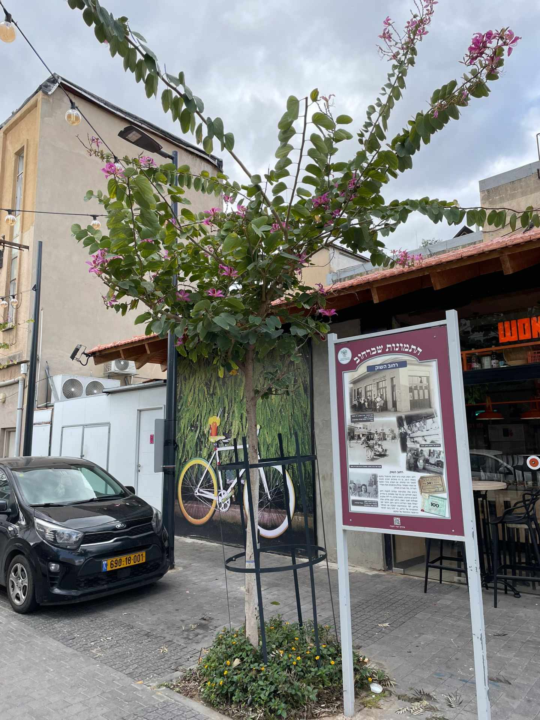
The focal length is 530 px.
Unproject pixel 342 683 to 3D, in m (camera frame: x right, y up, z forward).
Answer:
(0.50, -2.24, 3.65)

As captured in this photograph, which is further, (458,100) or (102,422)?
(102,422)

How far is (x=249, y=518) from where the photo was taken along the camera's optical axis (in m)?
3.71

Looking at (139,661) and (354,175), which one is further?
(139,661)

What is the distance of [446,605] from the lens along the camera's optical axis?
5680mm

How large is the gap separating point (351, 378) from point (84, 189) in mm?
16223

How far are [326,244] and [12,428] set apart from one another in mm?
16160

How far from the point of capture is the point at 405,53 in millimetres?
3434

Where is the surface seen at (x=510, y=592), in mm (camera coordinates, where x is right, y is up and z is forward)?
(2730, -2640, 6004)

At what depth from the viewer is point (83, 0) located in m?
2.51

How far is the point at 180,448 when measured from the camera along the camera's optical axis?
997cm

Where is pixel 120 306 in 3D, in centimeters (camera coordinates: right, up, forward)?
(-115, 41, 407)

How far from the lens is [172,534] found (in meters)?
7.57

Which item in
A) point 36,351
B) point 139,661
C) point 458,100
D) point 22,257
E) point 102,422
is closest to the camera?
point 458,100

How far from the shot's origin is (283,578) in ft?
22.8

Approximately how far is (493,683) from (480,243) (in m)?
4.53

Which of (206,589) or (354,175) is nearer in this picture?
(354,175)

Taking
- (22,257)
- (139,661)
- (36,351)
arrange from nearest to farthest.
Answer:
1. (139,661)
2. (36,351)
3. (22,257)

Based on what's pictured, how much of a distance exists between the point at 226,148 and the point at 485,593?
5476 millimetres

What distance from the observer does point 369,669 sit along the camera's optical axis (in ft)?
12.7

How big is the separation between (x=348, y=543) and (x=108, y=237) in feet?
18.4

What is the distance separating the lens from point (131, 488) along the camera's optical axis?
24.6 ft

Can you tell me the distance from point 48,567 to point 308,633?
2.95m
